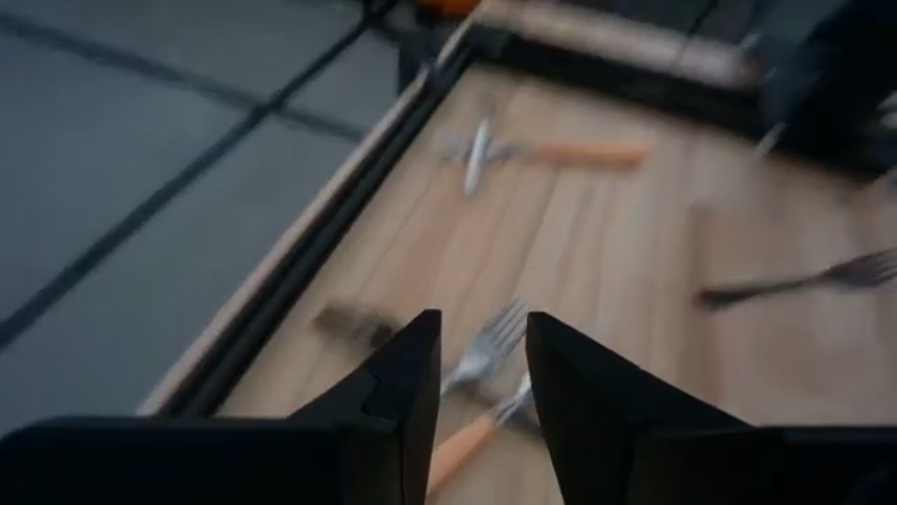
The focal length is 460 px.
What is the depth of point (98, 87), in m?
1.88
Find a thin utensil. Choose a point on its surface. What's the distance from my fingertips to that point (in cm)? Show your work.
Where the fingertips would meet: at (493, 336), depth ≈ 11.0 cm
Thin utensil: at (494, 342), depth ≈ 29.3 cm
Forward = object depth − fingertip depth = 29.3 − 11.0 = 18.3 cm
Right of the fingertips ≈ 1.7 cm
Down from the fingertips ≈ 3.6 cm
Distance = √(forward² + right² + down²) = √(18.3² + 1.7² + 3.6²) = 18.7 cm
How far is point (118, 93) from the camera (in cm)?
186.8
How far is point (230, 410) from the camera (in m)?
0.26
